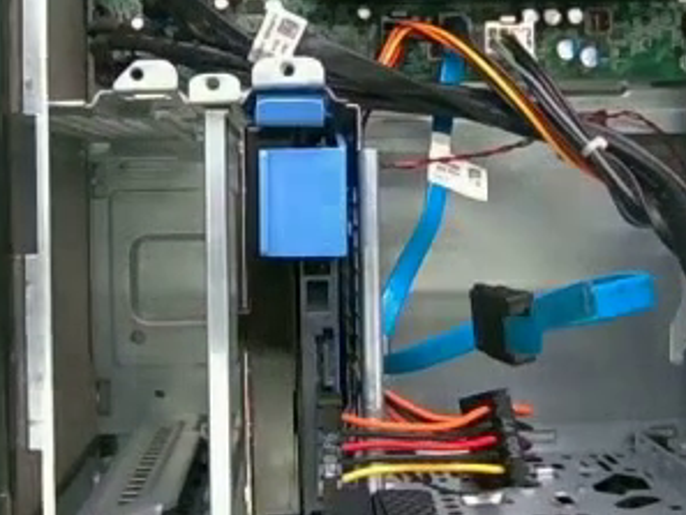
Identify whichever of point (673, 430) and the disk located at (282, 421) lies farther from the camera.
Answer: point (673, 430)
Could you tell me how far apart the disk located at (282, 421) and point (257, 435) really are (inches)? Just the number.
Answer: 0.3
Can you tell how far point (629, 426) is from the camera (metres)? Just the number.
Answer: 0.391
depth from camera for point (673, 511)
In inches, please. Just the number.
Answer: 12.3
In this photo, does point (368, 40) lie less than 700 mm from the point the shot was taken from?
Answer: Yes.
